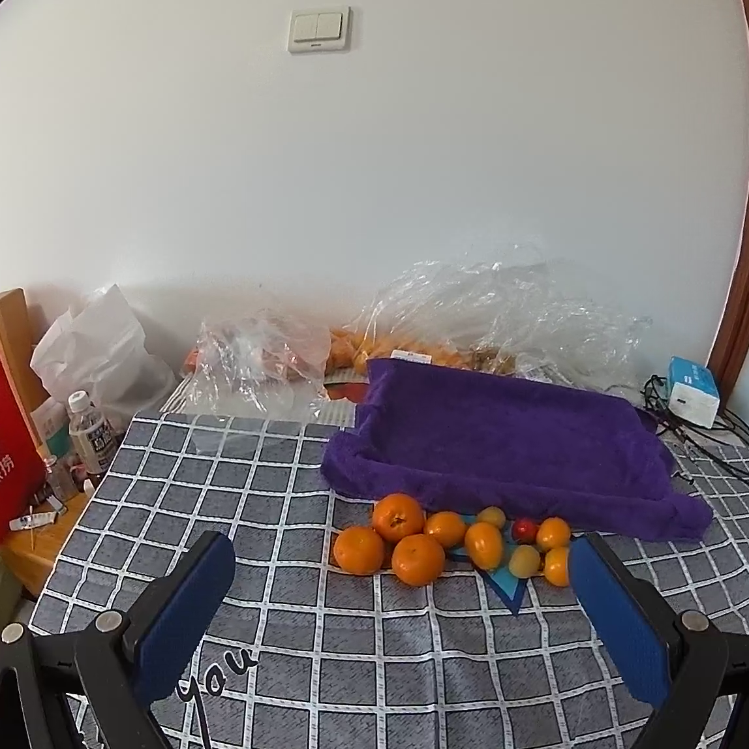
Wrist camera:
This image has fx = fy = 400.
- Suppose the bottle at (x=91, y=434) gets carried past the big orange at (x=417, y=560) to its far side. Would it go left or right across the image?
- Right
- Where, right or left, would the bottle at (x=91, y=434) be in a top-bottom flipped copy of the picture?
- Left
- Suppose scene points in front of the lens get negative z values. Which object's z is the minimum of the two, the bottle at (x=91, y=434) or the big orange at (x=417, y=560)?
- The bottle
